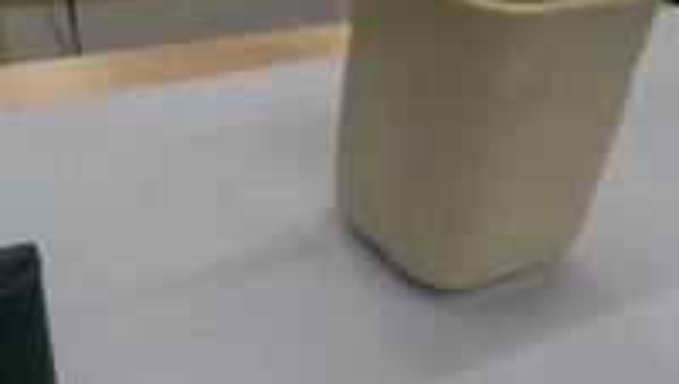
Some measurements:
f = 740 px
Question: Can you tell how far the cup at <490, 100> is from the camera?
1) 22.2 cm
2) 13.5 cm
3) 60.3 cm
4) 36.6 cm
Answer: 1

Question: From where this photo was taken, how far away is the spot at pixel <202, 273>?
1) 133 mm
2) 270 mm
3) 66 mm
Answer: 2

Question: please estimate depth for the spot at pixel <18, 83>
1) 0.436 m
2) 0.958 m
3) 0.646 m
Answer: 1

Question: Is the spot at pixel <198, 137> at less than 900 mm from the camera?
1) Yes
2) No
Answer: 1

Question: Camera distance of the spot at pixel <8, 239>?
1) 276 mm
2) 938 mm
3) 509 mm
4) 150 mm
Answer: 1

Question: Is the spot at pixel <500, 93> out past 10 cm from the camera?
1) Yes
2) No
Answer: 1

